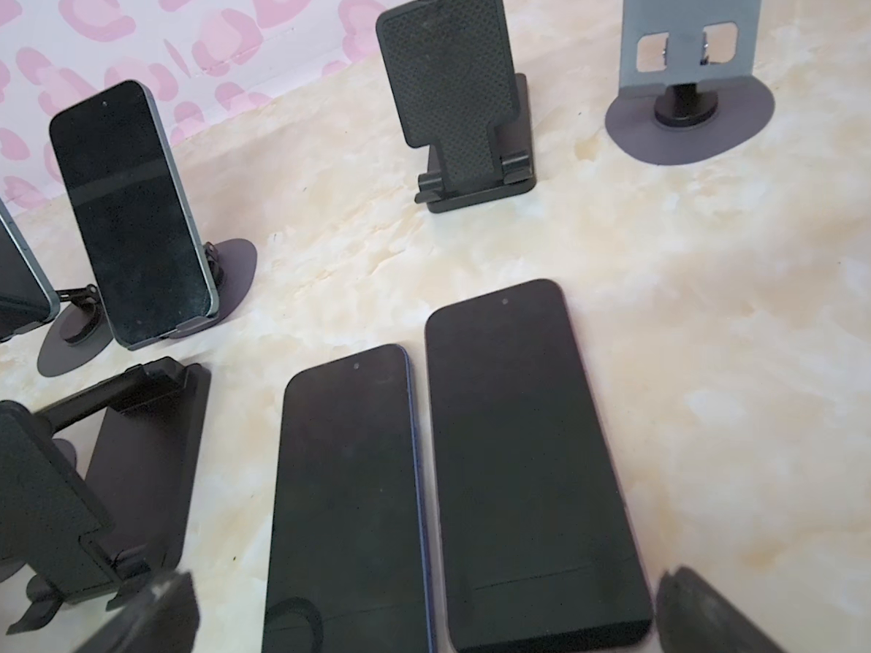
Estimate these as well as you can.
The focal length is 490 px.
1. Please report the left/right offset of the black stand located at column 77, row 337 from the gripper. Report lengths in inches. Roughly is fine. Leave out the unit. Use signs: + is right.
-10
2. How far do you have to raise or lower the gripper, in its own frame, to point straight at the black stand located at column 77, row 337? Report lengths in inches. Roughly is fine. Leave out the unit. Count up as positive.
-4
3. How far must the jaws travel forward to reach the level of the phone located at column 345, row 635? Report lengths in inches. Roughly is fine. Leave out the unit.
2
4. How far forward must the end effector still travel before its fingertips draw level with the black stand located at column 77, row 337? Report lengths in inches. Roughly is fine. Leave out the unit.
11
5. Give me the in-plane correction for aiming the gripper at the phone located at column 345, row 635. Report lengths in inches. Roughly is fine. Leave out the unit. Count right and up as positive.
[-1, -4]
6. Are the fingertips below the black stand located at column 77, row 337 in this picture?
yes
